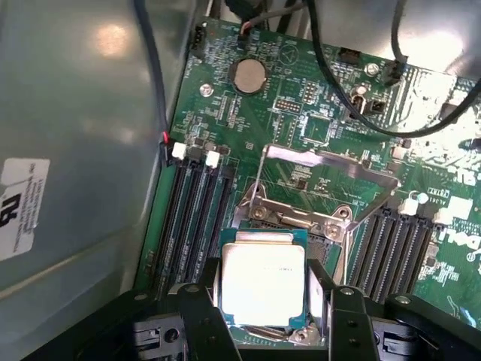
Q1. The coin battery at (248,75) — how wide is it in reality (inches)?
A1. Approx. 0.9 inches.

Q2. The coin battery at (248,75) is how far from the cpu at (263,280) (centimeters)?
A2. Approx. 11.8 centimeters.

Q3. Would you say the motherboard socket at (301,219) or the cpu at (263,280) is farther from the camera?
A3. The motherboard socket.

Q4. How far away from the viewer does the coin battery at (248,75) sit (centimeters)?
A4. Approx. 17.9 centimeters.

